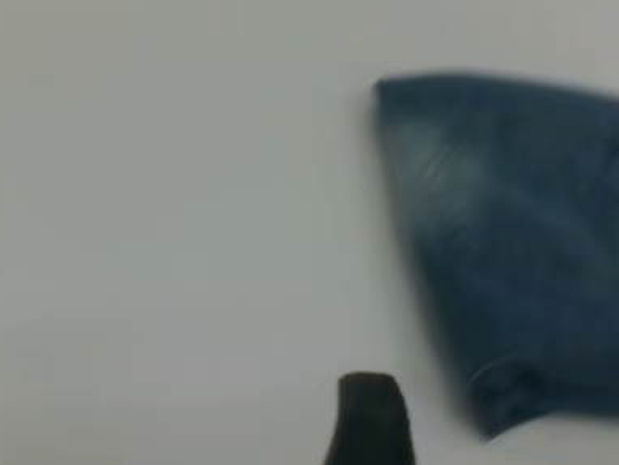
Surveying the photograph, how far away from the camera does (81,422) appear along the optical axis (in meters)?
0.46

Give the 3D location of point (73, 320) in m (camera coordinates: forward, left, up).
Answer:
(0.494, 0.119, -0.045)

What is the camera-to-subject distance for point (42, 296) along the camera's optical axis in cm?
50.1

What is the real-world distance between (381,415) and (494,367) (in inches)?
14.89

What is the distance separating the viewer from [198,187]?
553mm

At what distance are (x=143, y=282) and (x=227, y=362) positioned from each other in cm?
6.4

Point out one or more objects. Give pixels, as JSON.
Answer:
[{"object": "pants", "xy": [582, 248]}]

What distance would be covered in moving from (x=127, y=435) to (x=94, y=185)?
0.503ft

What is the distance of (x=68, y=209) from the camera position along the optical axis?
53.5 cm

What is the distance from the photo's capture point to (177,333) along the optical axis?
0.49 meters

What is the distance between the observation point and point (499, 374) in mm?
479

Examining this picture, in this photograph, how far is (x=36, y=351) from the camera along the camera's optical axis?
481 millimetres

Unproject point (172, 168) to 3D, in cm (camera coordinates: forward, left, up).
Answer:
(56.0, 7.8, 3.7)

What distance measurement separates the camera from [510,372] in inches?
18.89
